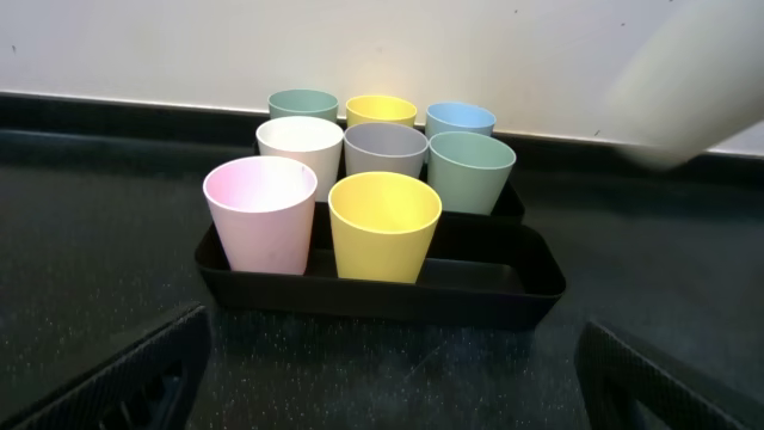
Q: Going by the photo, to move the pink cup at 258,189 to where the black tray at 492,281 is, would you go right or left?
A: right
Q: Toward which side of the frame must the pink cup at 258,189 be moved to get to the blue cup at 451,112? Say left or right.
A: right
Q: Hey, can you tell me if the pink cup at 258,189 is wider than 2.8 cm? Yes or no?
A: yes
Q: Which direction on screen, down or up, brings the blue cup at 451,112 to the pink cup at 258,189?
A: down
